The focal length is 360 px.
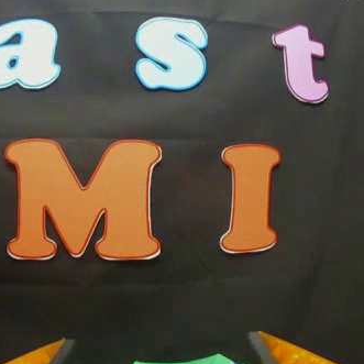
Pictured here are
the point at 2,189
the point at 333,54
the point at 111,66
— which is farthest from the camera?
the point at 333,54

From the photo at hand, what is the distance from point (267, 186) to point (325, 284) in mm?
392

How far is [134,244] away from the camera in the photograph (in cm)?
87.1

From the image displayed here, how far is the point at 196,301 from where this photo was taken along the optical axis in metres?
0.90

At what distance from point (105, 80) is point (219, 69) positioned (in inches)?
12.50

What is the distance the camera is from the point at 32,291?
2.667ft

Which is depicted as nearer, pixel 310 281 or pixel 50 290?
pixel 50 290

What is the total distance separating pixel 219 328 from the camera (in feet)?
2.98

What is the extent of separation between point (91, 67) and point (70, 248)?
54.3cm

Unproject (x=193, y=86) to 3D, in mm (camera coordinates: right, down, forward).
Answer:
(32, -298, 948)

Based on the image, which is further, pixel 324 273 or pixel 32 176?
pixel 324 273

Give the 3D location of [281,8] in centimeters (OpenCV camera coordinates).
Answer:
(34.3, -68.1, 106.6)

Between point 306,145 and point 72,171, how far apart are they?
25.76 inches

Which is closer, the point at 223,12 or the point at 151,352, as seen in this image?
the point at 151,352

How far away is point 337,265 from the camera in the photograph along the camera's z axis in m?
1.00

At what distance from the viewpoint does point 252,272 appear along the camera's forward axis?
0.94 metres

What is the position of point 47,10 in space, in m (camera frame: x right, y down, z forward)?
(-0.384, -0.583, 0.894)

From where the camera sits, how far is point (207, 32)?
0.99 m

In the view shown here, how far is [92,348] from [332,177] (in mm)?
877

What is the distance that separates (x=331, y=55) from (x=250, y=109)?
0.42 m

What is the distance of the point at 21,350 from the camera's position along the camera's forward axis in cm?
79.5

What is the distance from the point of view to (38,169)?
2.709 feet

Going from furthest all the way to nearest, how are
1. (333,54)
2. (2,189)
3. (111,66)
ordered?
(333,54)
(111,66)
(2,189)
